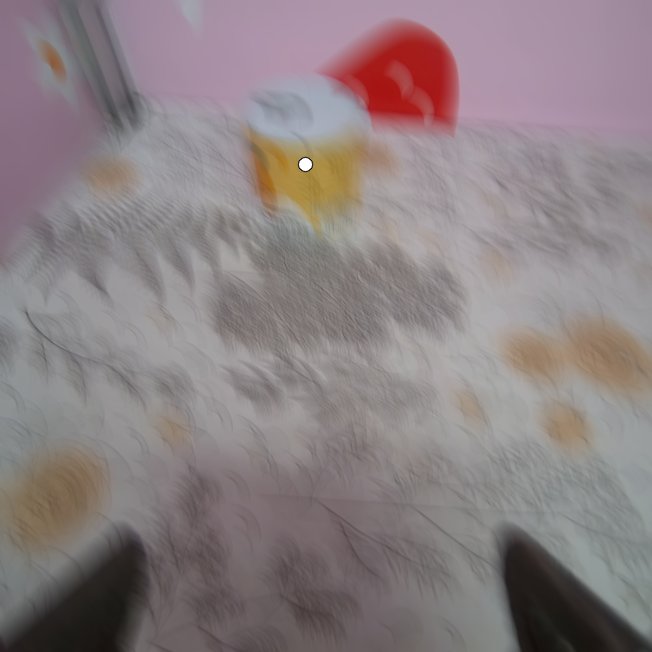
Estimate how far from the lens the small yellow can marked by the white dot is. 215 mm.
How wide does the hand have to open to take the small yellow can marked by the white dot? 69 mm.
